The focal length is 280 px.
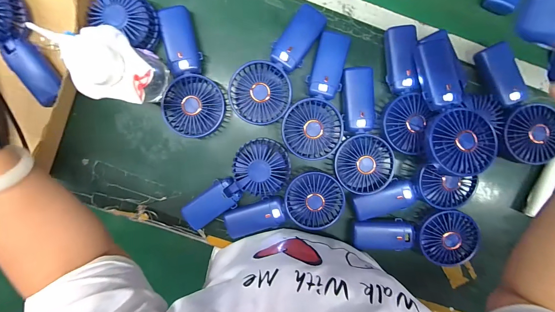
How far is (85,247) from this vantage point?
32.0cm

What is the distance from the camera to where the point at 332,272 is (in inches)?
11.72

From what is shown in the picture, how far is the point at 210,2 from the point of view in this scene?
0.406 meters

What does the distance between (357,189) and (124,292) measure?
0.312 metres

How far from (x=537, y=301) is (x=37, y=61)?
28.73 inches

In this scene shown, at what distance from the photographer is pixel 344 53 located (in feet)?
1.303

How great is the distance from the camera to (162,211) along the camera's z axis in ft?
1.470

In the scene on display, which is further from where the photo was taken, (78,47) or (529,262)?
(529,262)

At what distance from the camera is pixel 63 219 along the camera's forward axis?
298mm

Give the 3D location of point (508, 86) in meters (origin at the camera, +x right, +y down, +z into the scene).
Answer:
(0.335, -0.102, 0.400)

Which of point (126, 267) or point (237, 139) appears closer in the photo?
point (126, 267)

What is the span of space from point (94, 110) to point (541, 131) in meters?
0.657

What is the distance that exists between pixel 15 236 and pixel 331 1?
48.1cm

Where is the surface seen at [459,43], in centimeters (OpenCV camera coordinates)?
(28.0, -17.3, 42.5)

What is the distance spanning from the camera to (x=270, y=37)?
418mm

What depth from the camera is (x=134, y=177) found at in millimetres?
436

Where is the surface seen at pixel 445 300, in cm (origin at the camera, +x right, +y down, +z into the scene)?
(28.8, 24.9, 47.3)

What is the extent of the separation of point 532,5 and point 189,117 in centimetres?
35.6

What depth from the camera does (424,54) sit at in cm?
36.9

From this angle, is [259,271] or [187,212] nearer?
[259,271]

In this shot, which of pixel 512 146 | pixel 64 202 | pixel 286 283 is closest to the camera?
pixel 286 283

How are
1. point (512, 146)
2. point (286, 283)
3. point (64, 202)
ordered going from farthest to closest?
point (512, 146) → point (64, 202) → point (286, 283)

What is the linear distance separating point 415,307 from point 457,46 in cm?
38.6
